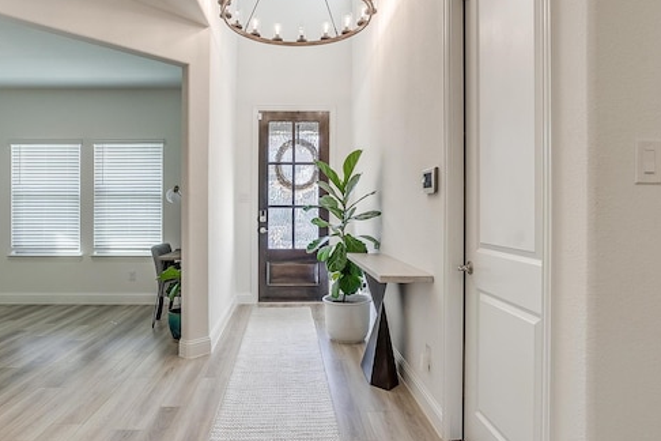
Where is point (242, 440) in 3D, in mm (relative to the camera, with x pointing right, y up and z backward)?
(-427, -1063, -2197)

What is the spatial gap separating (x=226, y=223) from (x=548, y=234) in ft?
12.1

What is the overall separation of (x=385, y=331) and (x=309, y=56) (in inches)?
147

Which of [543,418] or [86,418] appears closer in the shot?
[543,418]

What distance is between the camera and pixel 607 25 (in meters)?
1.21

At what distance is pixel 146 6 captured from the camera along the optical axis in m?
3.09

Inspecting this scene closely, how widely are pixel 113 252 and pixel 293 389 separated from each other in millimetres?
3580

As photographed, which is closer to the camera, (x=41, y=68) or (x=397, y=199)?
(x=397, y=199)

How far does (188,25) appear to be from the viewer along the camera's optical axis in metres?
3.35

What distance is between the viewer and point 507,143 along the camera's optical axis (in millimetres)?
1753

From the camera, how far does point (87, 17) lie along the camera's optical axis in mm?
2792

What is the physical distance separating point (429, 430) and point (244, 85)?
4334 millimetres

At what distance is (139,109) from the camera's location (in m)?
5.40

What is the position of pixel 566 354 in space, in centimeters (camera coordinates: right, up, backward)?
(68, -38, -133)

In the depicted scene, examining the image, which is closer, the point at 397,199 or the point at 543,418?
the point at 543,418

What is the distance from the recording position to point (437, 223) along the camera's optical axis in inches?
92.1

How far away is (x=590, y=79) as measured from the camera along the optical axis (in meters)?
1.22

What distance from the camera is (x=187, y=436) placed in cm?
222

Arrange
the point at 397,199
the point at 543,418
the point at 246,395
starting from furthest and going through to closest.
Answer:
the point at 397,199 → the point at 246,395 → the point at 543,418

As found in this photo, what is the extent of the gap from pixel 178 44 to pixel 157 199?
2.61 m

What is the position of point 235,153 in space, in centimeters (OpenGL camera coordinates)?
(-111, 79, -528)

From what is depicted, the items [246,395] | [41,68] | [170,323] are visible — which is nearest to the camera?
[246,395]

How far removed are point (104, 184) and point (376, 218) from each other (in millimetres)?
3438
